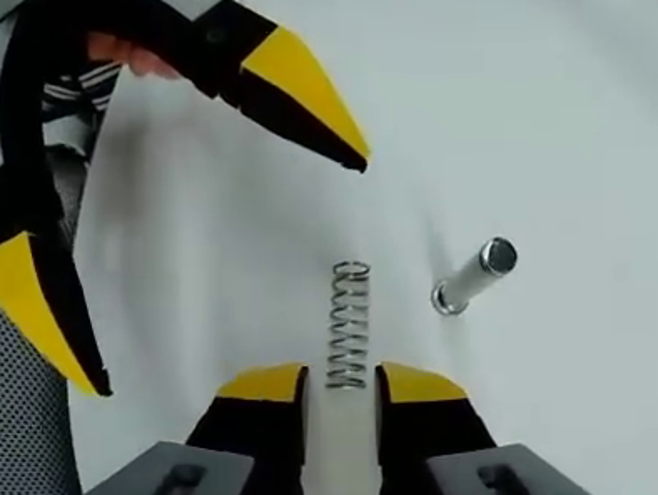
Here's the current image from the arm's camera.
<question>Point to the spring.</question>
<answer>(348, 311)</answer>
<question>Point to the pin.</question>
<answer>(471, 276)</answer>
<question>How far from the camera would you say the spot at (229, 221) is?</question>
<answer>From the viewpoint of this photo, the spot at (229, 221) is 16.5 cm away.</answer>
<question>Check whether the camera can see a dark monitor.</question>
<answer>no</answer>
